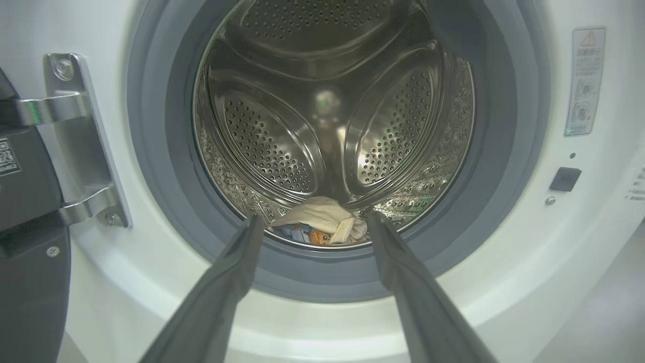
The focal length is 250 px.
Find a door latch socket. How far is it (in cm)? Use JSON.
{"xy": [565, 179], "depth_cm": 21.5}
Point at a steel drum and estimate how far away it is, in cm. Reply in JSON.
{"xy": [282, 141], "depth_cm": 54.9}
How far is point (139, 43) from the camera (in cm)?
15.9
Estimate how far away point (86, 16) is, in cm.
15.1
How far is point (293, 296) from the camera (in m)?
0.271
